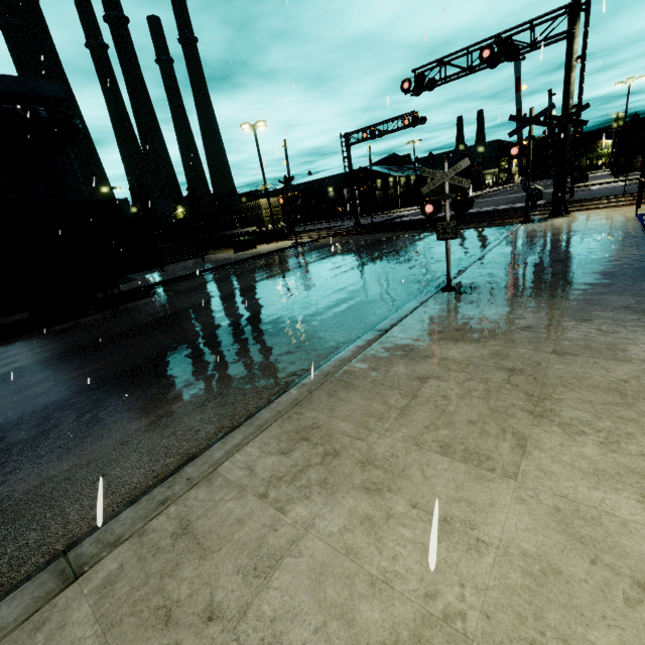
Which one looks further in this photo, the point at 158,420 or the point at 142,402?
the point at 142,402

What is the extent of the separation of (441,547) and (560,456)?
1.42 m

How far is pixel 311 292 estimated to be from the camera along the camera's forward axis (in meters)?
11.0

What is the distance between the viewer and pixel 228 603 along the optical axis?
7.04 feet

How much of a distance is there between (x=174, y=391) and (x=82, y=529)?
2.65 metres

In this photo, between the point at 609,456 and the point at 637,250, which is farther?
the point at 637,250

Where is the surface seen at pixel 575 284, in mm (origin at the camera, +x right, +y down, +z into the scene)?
(5330, -795, 6781)

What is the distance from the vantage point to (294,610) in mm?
2043

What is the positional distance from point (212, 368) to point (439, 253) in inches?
438

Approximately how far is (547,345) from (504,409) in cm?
181

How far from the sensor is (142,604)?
2225 mm

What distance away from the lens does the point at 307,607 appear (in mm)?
2047

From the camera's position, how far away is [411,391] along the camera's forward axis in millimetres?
4090

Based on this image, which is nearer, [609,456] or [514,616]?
[514,616]

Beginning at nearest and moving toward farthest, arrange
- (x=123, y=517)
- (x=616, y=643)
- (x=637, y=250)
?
(x=616, y=643)
(x=123, y=517)
(x=637, y=250)

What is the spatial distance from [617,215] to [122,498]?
1968 cm

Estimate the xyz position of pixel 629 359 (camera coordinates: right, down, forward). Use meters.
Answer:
(3.80, 0.45, 3.99)

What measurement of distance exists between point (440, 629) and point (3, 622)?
2.93m

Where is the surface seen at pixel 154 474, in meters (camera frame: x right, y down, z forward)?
(-1.99, 1.79, 3.82)

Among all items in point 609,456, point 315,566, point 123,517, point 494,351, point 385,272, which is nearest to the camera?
point 315,566

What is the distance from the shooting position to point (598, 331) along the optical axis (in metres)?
4.78

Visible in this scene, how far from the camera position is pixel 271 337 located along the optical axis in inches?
297

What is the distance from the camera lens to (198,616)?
2100mm
